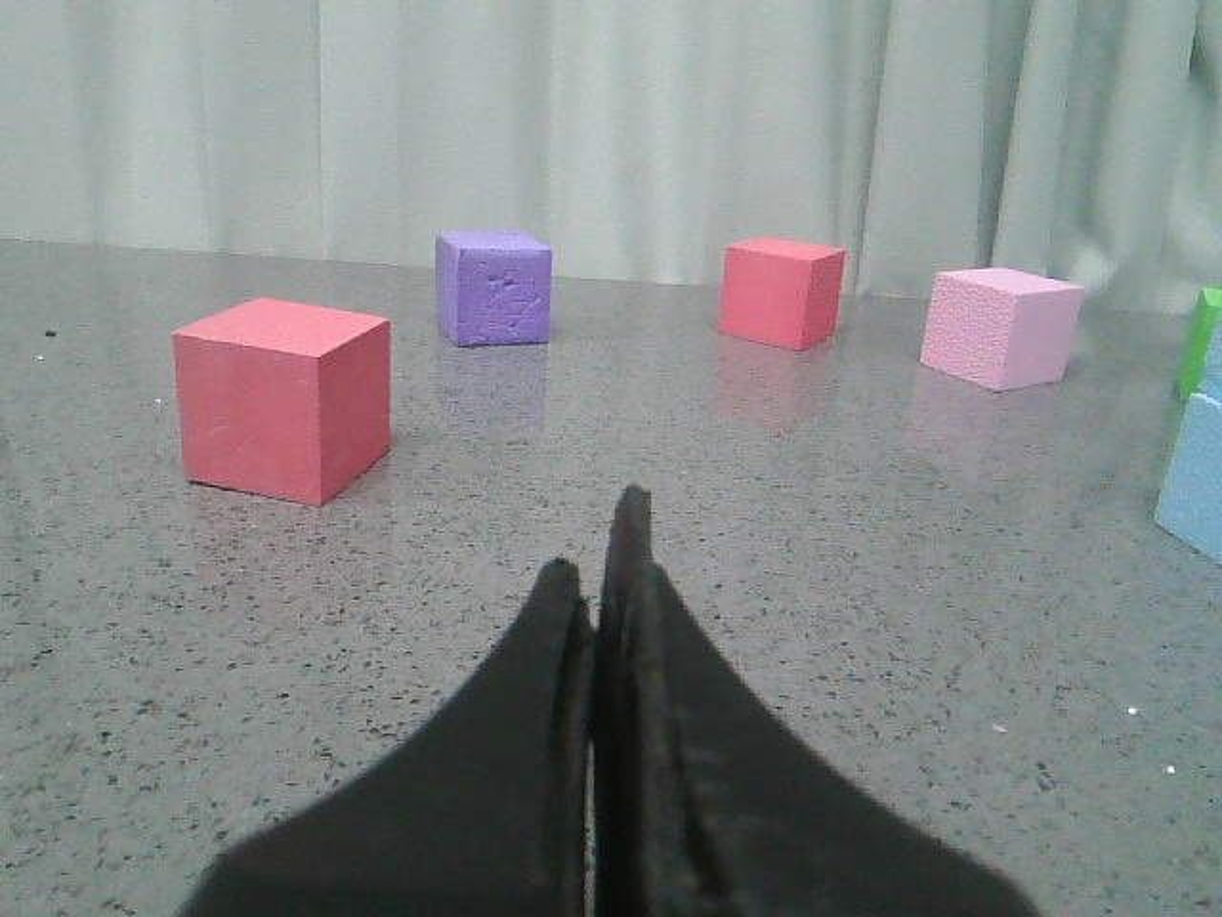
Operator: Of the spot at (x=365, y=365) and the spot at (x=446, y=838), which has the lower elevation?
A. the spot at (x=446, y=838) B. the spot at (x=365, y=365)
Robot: B
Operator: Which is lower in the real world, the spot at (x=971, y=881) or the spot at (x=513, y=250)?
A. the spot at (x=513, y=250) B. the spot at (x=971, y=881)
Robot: A
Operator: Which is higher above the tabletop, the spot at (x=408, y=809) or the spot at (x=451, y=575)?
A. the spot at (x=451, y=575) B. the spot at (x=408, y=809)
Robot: B
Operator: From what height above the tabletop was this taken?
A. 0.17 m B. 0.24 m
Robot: A
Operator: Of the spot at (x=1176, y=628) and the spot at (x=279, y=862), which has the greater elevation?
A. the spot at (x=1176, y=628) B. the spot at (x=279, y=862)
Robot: B
